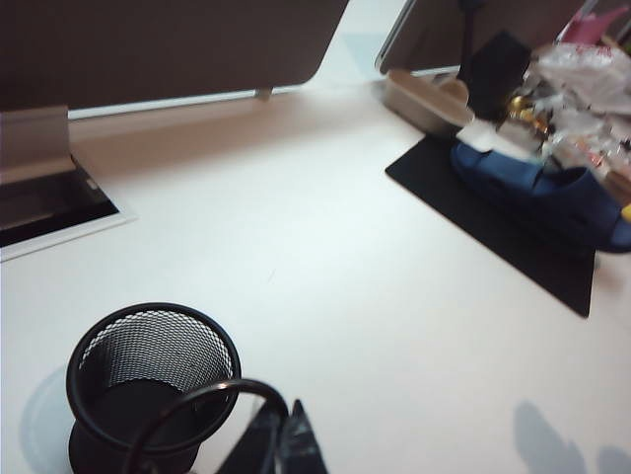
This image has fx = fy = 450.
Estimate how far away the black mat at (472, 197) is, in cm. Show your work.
Physical size ≈ 36.2 cm
Opposite edges: (408, 150), (591, 285)
Size in pixels = √((591 - 408)² + (285 - 150)²) = 227 px
Depth = focal length × physical size / size in pixels = 450 × 36.2 / 227 = 71.8 cm
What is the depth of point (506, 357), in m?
0.517
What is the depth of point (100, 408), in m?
0.311
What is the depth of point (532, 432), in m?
0.457
